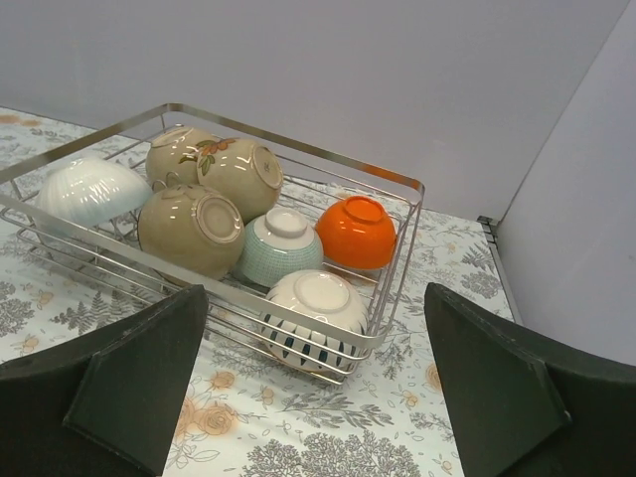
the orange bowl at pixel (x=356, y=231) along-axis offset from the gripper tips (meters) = 0.24
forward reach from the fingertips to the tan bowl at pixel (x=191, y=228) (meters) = 0.16
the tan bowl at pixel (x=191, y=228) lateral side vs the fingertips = left
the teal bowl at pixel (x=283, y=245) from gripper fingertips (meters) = 0.29
